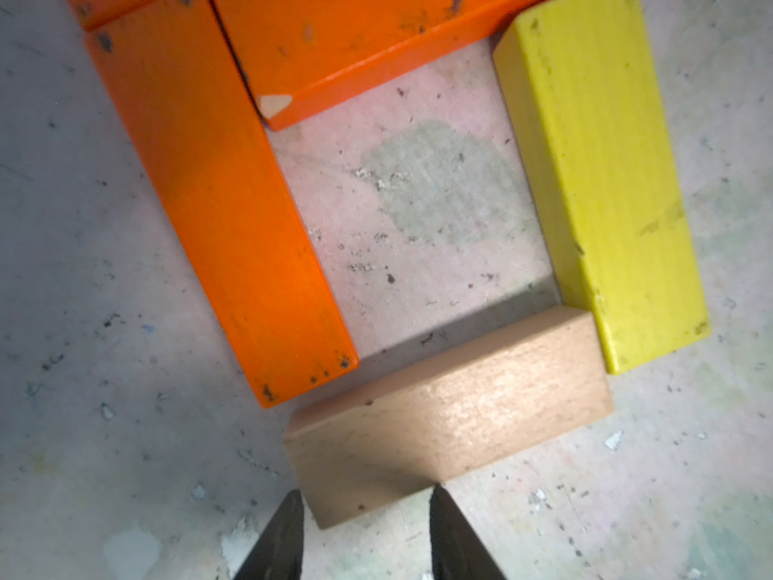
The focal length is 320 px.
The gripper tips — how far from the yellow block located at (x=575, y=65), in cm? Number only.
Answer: 11.7
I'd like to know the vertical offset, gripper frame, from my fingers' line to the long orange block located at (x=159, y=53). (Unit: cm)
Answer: up: 10.3
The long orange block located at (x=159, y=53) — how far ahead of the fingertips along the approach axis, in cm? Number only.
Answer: 2.5
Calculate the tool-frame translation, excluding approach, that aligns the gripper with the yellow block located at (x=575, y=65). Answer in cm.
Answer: right: 5.0, up: 10.2
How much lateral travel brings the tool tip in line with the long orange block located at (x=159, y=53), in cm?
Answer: left: 4.5
